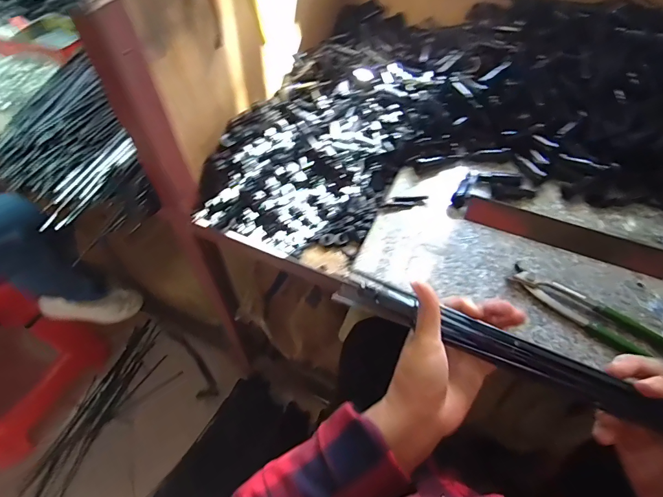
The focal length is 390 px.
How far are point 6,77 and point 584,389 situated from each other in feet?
3.243

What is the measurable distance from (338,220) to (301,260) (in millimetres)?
83

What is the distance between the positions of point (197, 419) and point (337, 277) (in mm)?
1020

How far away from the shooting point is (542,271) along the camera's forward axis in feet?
1.668

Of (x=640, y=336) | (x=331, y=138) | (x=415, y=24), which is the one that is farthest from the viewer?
(x=415, y=24)

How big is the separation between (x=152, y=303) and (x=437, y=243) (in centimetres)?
102.9

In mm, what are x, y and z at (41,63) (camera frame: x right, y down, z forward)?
(-542, -347, 730)

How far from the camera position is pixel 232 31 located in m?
0.502

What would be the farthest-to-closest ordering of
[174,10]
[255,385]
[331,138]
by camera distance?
[255,385], [331,138], [174,10]

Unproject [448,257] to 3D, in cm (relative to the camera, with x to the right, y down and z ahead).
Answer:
(15.6, 1.3, 52.1)

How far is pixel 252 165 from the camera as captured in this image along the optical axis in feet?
1.831

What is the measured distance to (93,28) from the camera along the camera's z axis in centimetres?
34.4

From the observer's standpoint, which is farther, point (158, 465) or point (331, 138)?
point (158, 465)

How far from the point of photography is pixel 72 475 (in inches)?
41.93

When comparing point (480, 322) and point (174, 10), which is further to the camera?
point (174, 10)

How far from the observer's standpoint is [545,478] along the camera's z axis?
906mm

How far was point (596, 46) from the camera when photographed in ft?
1.995

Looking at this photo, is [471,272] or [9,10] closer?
[471,272]

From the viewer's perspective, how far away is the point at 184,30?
42.7 centimetres

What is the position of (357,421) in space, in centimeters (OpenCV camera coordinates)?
(2.1, 14.4, 32.3)

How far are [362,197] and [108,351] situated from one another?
1.060m

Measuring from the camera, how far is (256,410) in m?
1.103

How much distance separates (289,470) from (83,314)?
3.245 ft
